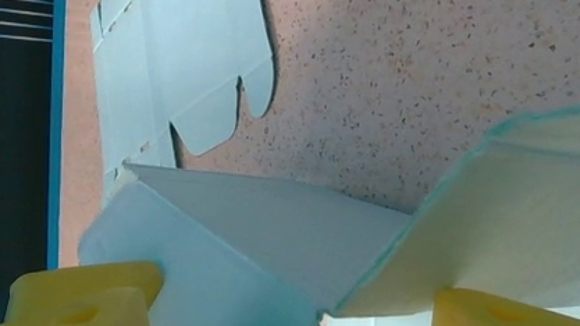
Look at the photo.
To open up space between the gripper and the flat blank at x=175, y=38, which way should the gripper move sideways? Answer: right
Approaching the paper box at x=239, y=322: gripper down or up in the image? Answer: down
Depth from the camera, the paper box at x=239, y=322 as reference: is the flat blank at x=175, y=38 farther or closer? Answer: farther
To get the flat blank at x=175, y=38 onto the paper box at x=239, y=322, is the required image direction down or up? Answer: down
